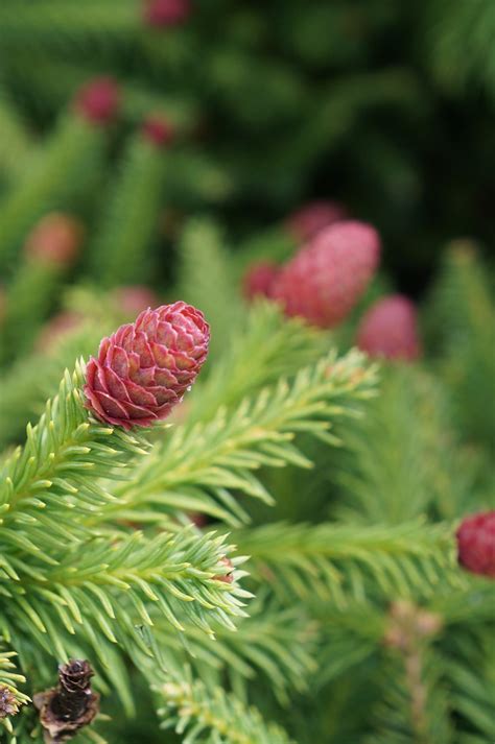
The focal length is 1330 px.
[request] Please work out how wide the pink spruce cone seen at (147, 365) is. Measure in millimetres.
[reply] 16
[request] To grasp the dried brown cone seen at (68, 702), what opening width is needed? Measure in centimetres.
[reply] 1.1
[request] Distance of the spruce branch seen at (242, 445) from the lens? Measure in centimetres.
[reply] 27.2
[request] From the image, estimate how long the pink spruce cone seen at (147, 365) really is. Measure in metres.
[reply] 0.025
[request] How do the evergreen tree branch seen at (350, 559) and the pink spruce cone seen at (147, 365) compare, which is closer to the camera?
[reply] pink spruce cone
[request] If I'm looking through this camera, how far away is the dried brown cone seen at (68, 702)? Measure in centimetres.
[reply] 23.3
